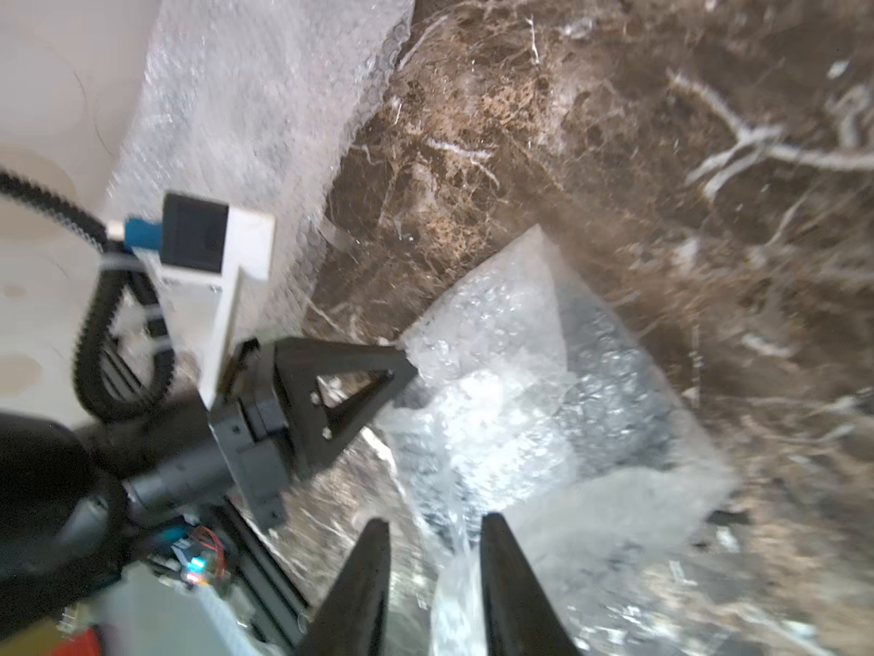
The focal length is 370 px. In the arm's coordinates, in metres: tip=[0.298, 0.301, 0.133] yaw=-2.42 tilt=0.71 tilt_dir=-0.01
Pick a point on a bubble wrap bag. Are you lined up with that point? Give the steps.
Bubble wrap bag: at (540, 425)
Spot straight below the gripper: (558, 425)
Offset right in the picture: about -0.010 m
Offset up in the picture: about -0.001 m
Picture right, in the arm's axes = (cos(yaw), sin(yaw)) = (cos(-2.42), sin(-2.42)) = (-0.751, -0.661)
Picture up, in the arm's axes = (-sin(yaw), cos(yaw)) = (0.661, -0.751)
Move = offset right * picture right + offset up * picture up = -0.010 * (-0.751, -0.661) + (-0.001) * (0.661, -0.751) = (0.007, 0.007) m
Target = tip + move = (0.298, 0.301) + (0.007, 0.007) = (0.305, 0.308) m
Distance to move = sqrt(0.007^2 + 0.007^2) = 0.010 m
Lined up (within 0.02 m)? 0.010 < 0.02, so yes
